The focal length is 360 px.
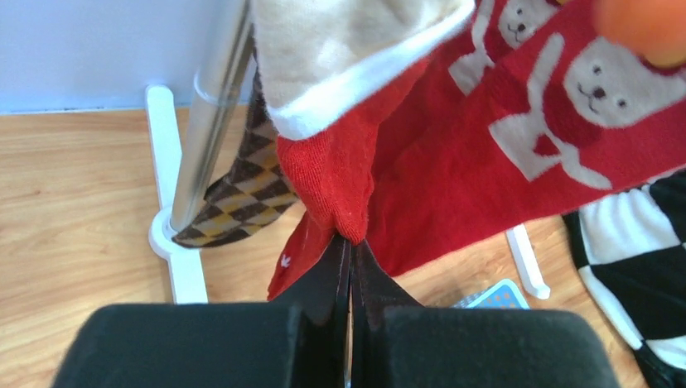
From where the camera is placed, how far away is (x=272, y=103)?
10.8cm

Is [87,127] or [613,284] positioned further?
[613,284]

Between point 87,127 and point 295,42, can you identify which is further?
point 87,127

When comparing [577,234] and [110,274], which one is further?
[577,234]

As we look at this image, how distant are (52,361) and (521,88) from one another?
42.3cm

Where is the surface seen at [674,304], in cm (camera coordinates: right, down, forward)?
(54.7, 18.2, 56.8)

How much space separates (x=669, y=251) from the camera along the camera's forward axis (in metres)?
0.562

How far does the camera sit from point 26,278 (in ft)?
1.089

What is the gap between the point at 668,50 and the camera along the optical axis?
12.9 cm

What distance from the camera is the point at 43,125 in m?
0.390

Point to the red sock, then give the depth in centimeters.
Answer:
[329, 174], 12.7 centimeters

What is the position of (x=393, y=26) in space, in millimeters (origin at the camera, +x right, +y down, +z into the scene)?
(15, -50, 106)

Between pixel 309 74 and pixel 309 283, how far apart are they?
60 mm

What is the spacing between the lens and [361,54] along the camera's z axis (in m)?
0.107

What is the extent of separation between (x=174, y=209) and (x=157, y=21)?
194mm

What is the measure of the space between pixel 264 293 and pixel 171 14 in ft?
1.023

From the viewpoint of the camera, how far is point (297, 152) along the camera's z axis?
119 millimetres

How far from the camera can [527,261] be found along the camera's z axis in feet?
1.959
